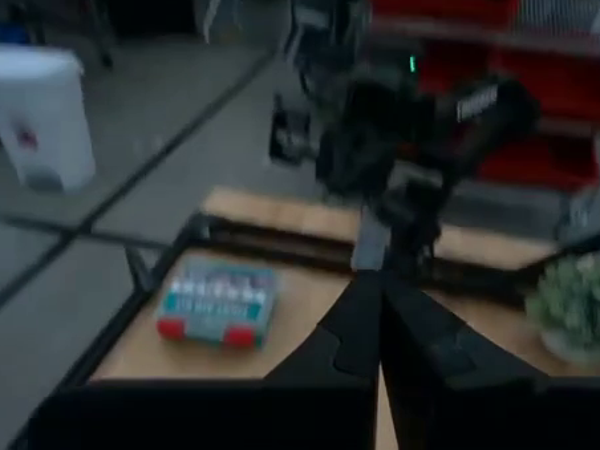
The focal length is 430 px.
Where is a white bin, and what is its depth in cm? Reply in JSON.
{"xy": [24, 78], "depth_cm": 185.6}
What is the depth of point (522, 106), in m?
0.659
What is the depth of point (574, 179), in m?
1.979
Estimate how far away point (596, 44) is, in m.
1.768
